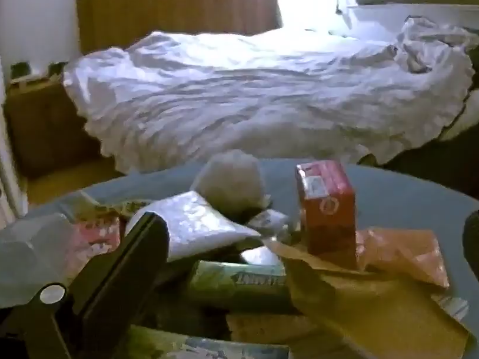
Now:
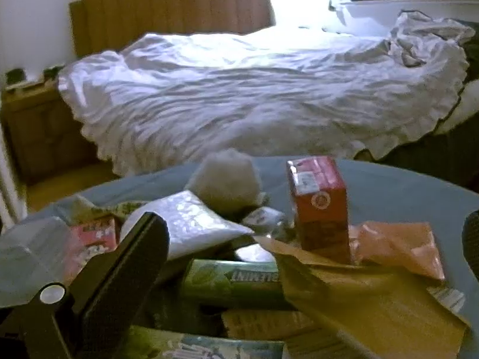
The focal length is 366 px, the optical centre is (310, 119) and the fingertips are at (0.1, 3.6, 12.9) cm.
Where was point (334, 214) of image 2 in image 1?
[342, 219]
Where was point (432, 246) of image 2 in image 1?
[437, 254]
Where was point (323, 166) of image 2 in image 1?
[332, 171]
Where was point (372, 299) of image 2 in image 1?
[377, 305]
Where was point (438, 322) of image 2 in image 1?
[441, 330]
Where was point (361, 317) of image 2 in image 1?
[366, 323]
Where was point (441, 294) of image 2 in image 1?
[444, 301]
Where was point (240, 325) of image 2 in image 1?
[244, 328]
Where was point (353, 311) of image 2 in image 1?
[358, 317]
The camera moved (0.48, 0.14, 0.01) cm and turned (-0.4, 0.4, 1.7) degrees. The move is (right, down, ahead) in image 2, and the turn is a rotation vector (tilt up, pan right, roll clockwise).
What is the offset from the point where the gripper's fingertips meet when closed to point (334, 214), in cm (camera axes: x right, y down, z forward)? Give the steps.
Match in image 1: (342, 219)
Lens distortion: small
Without the rotation = (342, 219) rotated by (0.4, -0.4, -1.7) degrees = (342, 215)
Disparity in x = 342 - 334 = 8 px, too small to triangulate
Depth by eye ≈ 21.9 cm
Right of the camera = (x - centre x) · depth / focal length = (334 - 310) · 21.9 / 366 = 1.4 cm
Down from the camera = (y - centre y) · depth / focal length = (214 - 119) · 21.9 / 366 = 5.7 cm
From the fingertips = (right, down, depth) - fingertips = (1.4, 5.7, 21.9) - (0.1, 3.6, 12.9) = (1.3, 2.1, 9.0) cm
Would the fingertips close on that exact spot? no
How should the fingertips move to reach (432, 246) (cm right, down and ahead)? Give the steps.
Match in image 1: (437, 254)
Lens distortion: too large to triangulate
Depth by eye ≈ 25.6 cm
Right of the camera ≈ 9.3 cm
Down from the camera ≈ 9.7 cm
From the fingertips = (right, down, depth) - fingertips = (9.3, 9.7, 25.6) - (0.1, 3.6, 12.9) = (9.2, 6.1, 12.7) cm
Would the fingertips close on that exact spot? no
